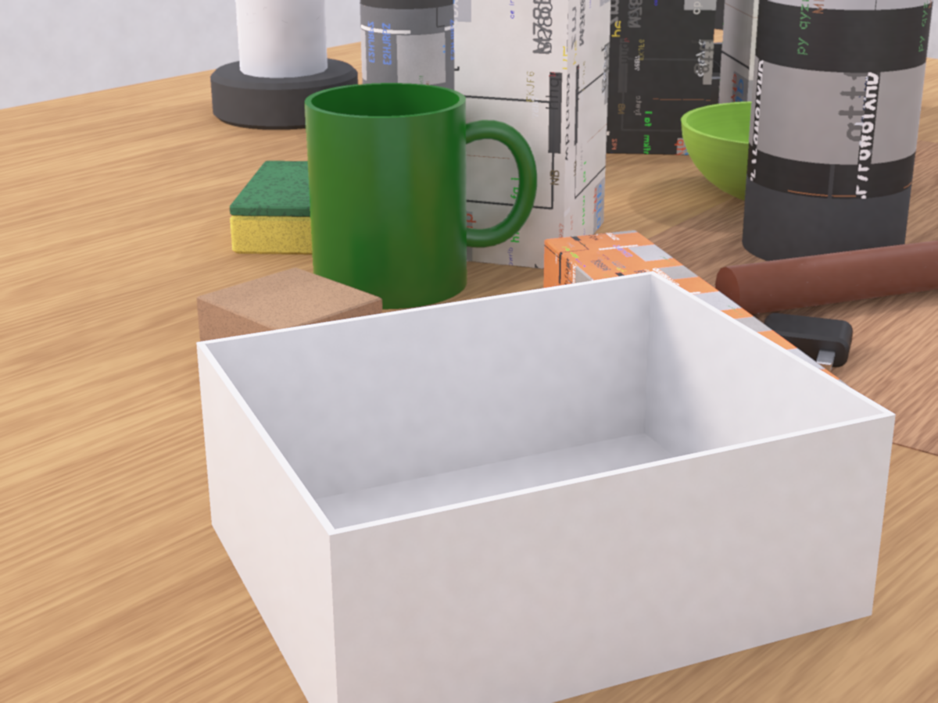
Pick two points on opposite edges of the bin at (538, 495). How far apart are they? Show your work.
Physical size ≈ 22.0 cm
Edges: (224, 545), (891, 441)
Apparent size = √((891 - 224)² + (545 - 441)²) = 675 px
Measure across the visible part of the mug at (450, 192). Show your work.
Physical size ≈ 11.6 cm
Edges: (309, 200), (536, 188)
Apparent size = √((536 - 309)² + (200 - 188)²) = 227 px
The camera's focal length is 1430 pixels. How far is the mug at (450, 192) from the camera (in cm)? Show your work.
Depth = focal length · physical size / apparent size = 1430 · 11.6 / 227 = 73.1 cm
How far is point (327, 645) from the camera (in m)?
0.382
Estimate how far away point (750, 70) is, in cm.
97.2
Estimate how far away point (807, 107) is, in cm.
72.9
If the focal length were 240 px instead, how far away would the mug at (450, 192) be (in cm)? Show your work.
Depth = focal length · physical size / apparent size = 240 · 11.6 / 227 = 12.3 cm
